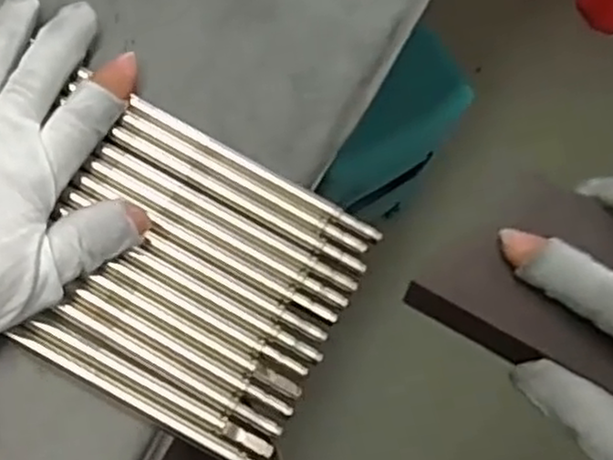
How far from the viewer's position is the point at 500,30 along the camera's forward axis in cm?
152.1

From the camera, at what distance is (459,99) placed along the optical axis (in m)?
0.921

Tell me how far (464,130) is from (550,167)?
6.92 inches

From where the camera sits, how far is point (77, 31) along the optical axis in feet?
0.957

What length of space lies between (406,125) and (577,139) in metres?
0.753

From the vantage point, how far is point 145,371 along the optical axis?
0.869 ft

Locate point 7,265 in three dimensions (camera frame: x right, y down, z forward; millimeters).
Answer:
(-101, 12, 231)

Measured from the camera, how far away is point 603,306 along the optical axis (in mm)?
277

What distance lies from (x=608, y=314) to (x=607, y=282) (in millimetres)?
11

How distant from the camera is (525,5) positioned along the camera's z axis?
1.499m

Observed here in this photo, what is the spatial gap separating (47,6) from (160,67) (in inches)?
2.34

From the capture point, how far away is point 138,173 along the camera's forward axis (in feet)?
0.950

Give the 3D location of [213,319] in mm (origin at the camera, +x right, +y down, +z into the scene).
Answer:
(-36, 34, 276)

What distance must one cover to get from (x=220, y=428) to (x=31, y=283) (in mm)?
85

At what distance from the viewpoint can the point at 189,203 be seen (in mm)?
291

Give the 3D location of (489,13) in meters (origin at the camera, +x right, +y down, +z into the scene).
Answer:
(0.343, -0.427, 1.514)

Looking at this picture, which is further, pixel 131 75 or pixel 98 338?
pixel 131 75

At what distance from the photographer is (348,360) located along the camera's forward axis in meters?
1.025

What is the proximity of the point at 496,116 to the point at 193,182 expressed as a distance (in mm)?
1356
